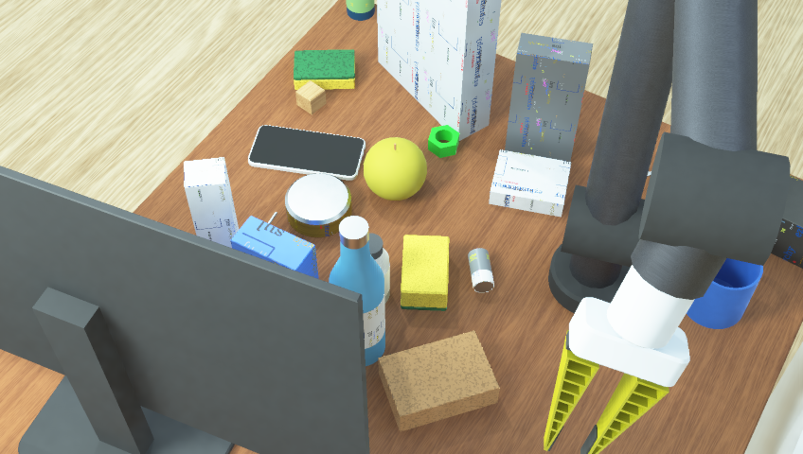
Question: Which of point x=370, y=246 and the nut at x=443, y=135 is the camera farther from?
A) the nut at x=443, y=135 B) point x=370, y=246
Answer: A

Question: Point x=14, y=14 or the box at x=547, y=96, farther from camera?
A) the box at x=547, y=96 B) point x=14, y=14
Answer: B

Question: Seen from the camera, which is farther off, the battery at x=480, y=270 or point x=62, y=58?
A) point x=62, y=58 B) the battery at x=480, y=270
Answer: A

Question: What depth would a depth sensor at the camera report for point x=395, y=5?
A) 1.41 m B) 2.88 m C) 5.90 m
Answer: A

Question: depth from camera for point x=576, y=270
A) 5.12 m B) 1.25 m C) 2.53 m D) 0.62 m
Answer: B

